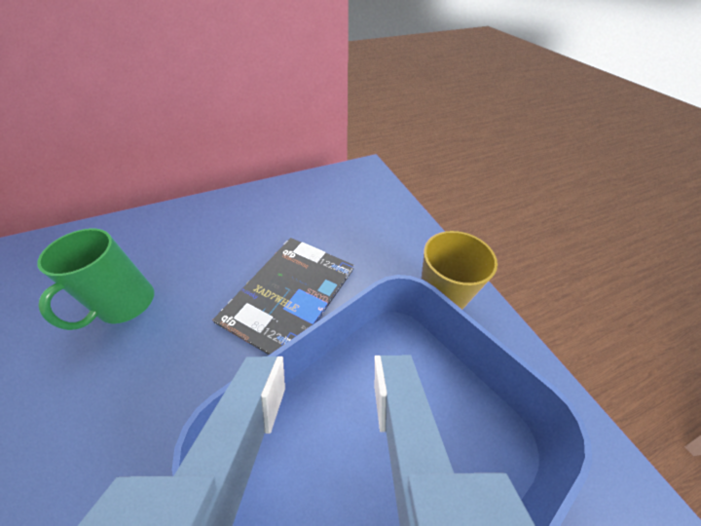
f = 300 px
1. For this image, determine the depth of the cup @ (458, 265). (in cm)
43.5 cm.
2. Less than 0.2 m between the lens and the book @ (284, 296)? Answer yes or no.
No.
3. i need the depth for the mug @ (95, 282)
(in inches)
14.4 in.
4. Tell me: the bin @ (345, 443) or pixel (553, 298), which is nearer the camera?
The bin @ (345, 443).
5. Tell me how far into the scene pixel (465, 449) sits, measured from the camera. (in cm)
33.2 cm.
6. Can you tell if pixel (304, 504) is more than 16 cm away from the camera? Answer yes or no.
Yes.
